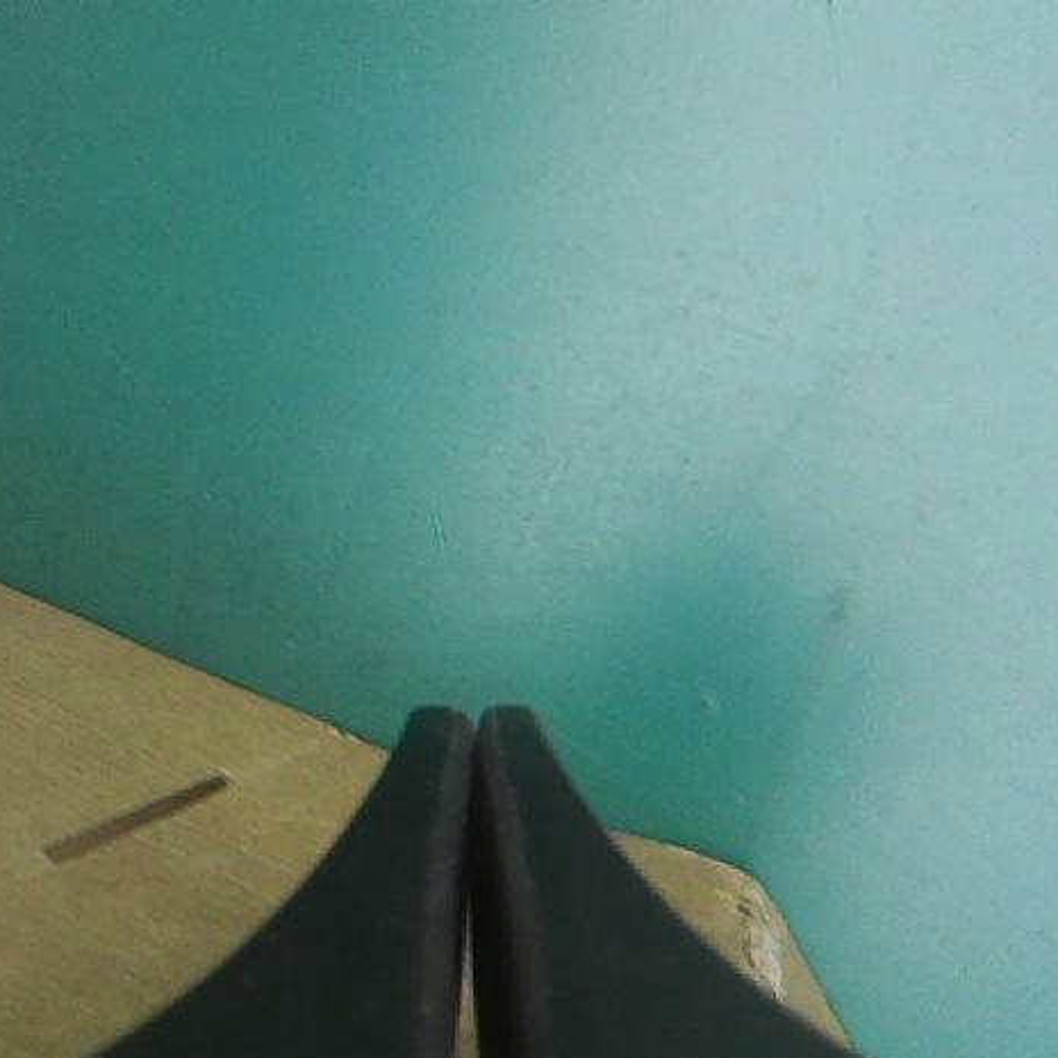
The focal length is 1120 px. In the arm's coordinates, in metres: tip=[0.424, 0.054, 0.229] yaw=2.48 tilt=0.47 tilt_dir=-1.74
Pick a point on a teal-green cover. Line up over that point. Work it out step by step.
Teal-green cover: pixel (681, 376)
Going straight down, the gripper lands at: (610, 661)
Gap right in the image ≈ 0.016 m
Gap up in the image ≈ 0.069 m
Image right, in the arm's axes = (cos(yaw), sin(yaw)) = (cos(2.48), sin(2.48)) = (-0.789, 0.614)
Image up, in the arm's axes = (-sin(yaw), cos(yaw)) = (-0.614, -0.789)
Move = gap right × image right + gap up × image up = 0.016 × (-0.789, 0.614) + 0.069 × (-0.614, -0.789) = (-0.055, -0.045) m
Goal = tip + move = (0.424, 0.054) + (-0.055, -0.045) = (0.369, 0.009) m
Distance to move = √((-0.055)² + (-0.045)²) = 0.071 m
Already lined up (within 0.02 m)? 0.071 ≥ 0.02, so no
